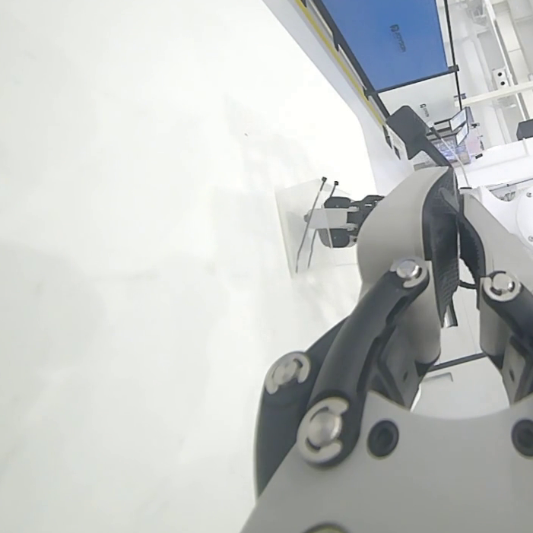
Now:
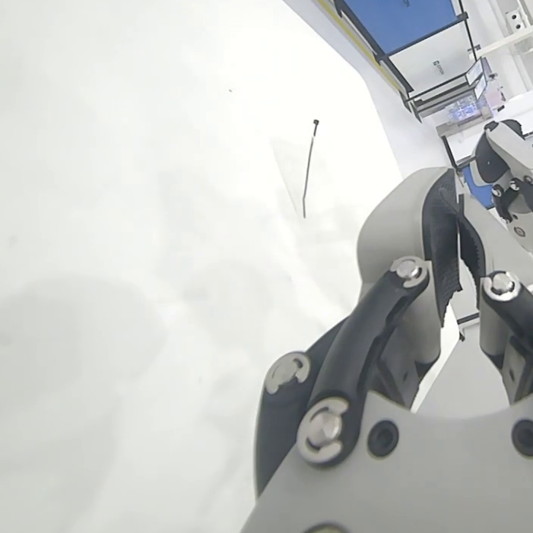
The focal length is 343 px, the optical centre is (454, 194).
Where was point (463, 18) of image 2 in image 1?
[454, 70]
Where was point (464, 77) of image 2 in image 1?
[448, 123]
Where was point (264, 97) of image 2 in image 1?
[279, 136]
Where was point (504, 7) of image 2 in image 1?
[491, 65]
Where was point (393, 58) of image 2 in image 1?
[382, 95]
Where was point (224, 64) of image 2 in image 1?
[250, 103]
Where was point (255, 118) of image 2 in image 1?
[269, 156]
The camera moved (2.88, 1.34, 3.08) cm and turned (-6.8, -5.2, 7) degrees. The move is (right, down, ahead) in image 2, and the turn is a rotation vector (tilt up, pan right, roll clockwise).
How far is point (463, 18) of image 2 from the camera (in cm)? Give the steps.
Match in image 1: (454, 70)
Lens distortion: small
With the camera's turn undone = (454, 70) rotated by (6.8, 5.2, -7) degrees = (467, 20)
Parallax in x = 467 − 463 = 4 px, too small to triangulate
Depth ≈ 301.6 cm
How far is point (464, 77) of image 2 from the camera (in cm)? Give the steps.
Match in image 1: (448, 123)
Lens distortion: small
With the camera's turn undone = (448, 123) rotated by (6.8, 5.2, -7) degrees = (468, 79)
Parallax in x = 468 − 464 = 4 px, too small to triangulate
Depth ≈ 389.2 cm
